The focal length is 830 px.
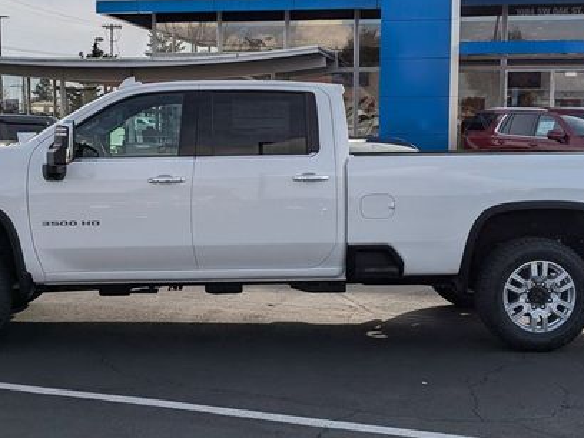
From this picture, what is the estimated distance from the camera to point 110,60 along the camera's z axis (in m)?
18.5

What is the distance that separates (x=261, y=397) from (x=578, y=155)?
9.84ft

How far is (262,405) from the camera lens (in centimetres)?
516

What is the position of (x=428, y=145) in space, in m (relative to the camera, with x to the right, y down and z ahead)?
(3.03, -1.64, 18.48)

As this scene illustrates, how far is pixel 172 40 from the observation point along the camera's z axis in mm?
23741

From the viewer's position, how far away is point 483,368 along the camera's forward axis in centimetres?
602

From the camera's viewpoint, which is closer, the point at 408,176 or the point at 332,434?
the point at 332,434

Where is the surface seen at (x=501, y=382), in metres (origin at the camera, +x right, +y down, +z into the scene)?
(1.41, 1.10, 5.70)

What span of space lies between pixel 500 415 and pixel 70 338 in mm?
3512

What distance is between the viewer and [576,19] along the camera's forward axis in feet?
64.8

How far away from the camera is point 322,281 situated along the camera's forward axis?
6.30 meters

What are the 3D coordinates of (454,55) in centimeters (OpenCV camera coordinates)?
(348, -352, 1778)

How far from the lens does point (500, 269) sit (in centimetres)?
629

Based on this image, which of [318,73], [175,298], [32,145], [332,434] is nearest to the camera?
[332,434]

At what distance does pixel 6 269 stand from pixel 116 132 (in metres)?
1.33

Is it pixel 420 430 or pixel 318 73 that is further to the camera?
pixel 318 73

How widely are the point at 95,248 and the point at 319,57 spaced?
42.5 feet

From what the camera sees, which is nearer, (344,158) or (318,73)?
(344,158)

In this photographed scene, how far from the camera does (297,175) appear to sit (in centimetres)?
609

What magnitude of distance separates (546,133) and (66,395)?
10839 mm

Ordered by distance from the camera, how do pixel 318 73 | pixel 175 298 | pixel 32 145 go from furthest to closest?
pixel 318 73
pixel 175 298
pixel 32 145

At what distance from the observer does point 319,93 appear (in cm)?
639

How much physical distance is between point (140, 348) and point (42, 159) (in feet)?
5.42
